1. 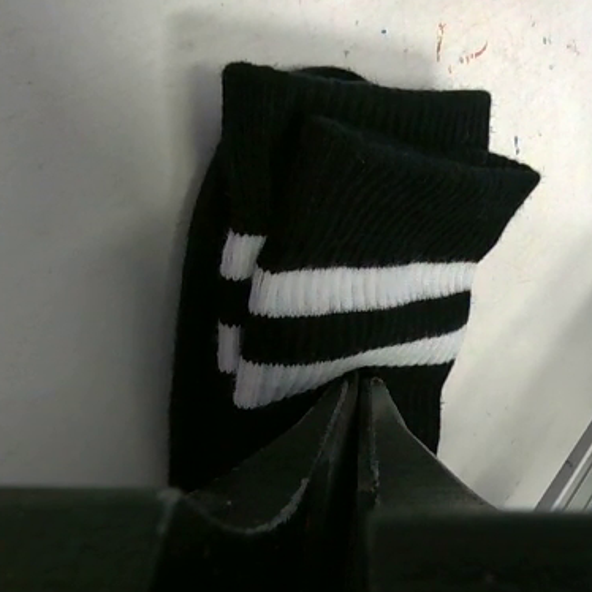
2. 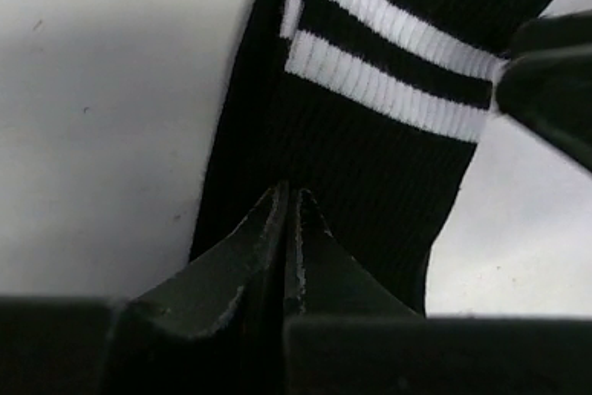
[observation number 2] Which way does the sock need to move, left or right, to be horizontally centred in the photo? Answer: Left
